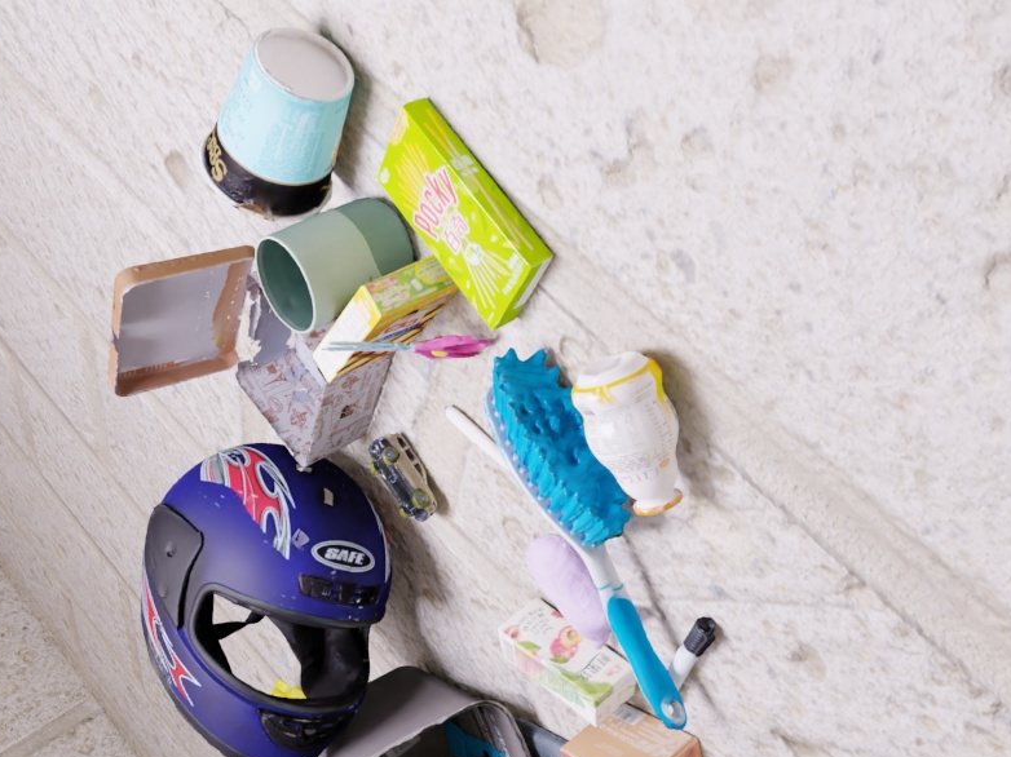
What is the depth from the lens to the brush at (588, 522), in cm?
90.7
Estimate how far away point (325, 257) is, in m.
0.930
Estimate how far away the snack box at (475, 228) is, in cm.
87.5
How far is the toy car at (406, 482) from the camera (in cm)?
112.8
